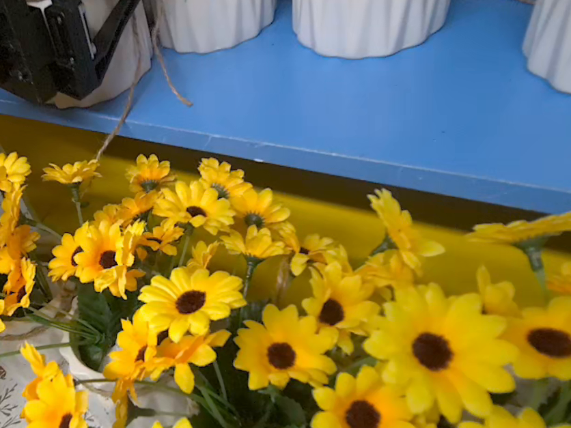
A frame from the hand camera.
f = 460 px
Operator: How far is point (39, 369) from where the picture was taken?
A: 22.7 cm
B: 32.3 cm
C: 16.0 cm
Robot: C: 16.0 cm
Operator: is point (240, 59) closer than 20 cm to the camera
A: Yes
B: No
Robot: B: No
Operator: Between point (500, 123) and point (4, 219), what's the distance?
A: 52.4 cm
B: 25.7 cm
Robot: B: 25.7 cm
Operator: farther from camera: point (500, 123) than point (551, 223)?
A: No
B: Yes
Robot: B: Yes
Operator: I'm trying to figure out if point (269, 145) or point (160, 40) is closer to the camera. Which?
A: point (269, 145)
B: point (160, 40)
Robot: A: point (269, 145)
